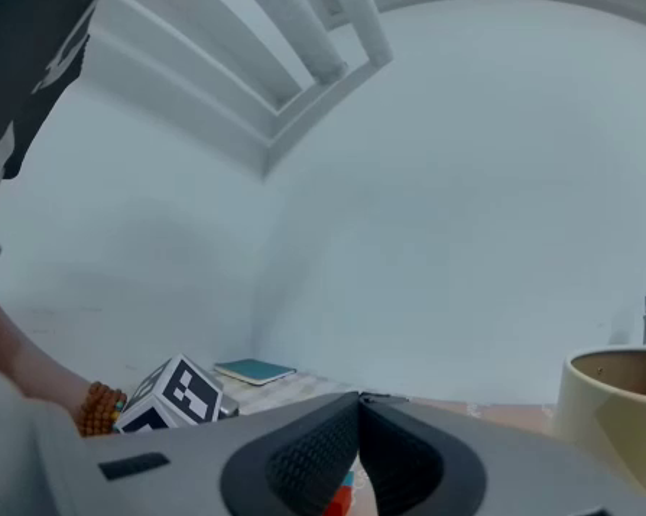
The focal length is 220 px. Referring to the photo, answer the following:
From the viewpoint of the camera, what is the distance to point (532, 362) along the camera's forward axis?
30.5cm

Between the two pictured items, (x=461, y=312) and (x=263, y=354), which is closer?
(x=461, y=312)

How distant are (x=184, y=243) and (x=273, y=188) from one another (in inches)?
14.51

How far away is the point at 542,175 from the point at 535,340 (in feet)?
1.313

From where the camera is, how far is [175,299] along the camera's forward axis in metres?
0.579

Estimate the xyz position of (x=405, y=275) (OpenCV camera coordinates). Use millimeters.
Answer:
(199, 40, 501)

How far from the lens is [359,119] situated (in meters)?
0.677

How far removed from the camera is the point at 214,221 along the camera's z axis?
704 mm

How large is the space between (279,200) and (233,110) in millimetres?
412

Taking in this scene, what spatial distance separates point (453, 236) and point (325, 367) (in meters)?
0.487

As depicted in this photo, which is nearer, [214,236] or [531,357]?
[531,357]

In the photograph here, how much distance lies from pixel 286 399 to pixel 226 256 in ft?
1.640

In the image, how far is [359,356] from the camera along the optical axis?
52.3 centimetres

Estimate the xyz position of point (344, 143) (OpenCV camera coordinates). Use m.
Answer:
(0.062, -0.376, 0.684)

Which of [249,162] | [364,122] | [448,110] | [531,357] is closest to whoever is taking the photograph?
[531,357]

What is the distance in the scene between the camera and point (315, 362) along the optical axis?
58.9cm

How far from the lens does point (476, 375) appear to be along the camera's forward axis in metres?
0.365

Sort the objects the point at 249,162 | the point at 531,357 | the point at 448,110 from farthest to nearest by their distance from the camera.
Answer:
the point at 249,162
the point at 448,110
the point at 531,357

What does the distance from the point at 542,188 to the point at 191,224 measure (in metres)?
0.959

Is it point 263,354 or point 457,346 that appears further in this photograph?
point 263,354

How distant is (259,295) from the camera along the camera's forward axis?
755 millimetres

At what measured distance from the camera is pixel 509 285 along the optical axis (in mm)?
370

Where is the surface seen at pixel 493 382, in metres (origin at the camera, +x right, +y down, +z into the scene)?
(0.370, 0.269, 0.340)
